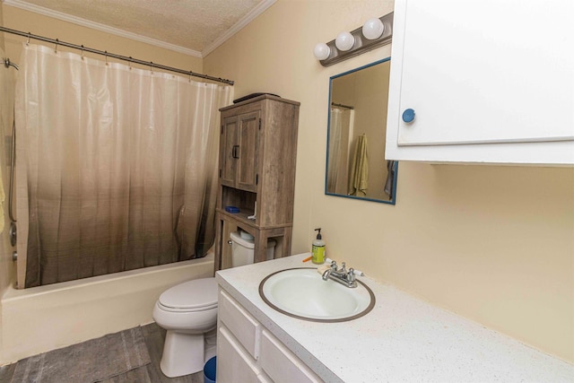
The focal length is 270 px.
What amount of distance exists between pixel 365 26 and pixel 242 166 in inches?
37.8

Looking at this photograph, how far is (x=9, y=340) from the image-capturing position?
62.9 inches

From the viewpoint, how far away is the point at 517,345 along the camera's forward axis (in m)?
0.77

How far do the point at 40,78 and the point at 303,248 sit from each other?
1853mm

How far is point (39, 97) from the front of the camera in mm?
1610

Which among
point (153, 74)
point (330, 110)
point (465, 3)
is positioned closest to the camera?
point (465, 3)

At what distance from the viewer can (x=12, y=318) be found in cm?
161

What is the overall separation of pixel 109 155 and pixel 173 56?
1.35 m

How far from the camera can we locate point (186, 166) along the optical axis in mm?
2117

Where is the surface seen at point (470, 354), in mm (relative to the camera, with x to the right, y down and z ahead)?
(493, 439, 722)

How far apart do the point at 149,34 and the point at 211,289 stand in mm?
2256

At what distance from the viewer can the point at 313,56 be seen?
1.45 meters

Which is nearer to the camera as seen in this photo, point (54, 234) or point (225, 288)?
point (225, 288)

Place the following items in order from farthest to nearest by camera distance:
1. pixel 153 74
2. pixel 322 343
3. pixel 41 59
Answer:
pixel 153 74
pixel 41 59
pixel 322 343

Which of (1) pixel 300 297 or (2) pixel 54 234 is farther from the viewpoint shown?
(2) pixel 54 234

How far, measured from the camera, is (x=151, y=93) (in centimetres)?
195

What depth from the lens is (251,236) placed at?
5.64ft

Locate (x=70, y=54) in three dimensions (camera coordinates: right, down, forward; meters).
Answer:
(-1.35, -0.85, 1.67)

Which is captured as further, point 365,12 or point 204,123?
point 204,123

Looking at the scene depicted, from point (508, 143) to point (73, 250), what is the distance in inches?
91.1

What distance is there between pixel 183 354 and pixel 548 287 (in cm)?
174

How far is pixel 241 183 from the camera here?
1.65m

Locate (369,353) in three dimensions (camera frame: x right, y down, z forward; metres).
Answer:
(0.22, 0.42, 0.70)
